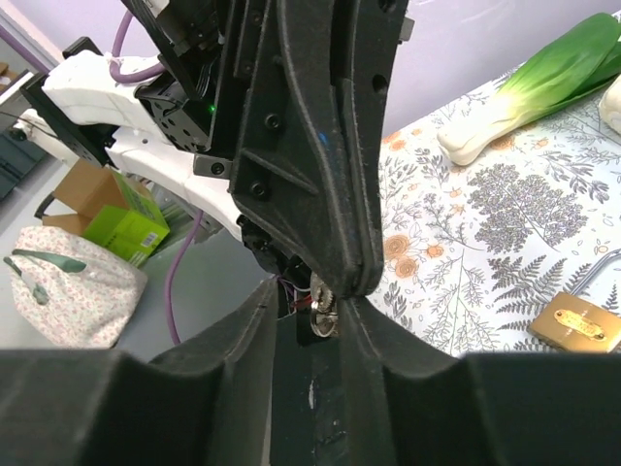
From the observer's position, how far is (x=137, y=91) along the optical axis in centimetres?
30.0

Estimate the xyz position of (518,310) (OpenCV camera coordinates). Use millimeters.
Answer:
(195, 68, 355)

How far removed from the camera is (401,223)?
20.24 inches

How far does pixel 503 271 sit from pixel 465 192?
13.3cm

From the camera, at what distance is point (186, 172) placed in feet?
1.451

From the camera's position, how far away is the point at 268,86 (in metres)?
0.144

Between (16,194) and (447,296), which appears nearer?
(447,296)

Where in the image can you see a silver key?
(326, 313)

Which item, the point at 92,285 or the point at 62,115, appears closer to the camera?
the point at 62,115

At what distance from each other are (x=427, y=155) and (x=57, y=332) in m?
0.738

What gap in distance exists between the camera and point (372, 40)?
141 millimetres

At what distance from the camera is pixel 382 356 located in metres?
0.076

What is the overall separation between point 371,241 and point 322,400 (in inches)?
13.40

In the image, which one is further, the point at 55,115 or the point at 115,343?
the point at 115,343

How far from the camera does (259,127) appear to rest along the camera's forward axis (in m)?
0.151

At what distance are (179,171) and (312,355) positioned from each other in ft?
0.881

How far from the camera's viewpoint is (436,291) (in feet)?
1.368

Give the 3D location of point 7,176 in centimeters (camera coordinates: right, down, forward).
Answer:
(-176.9, -35.6, 219.5)
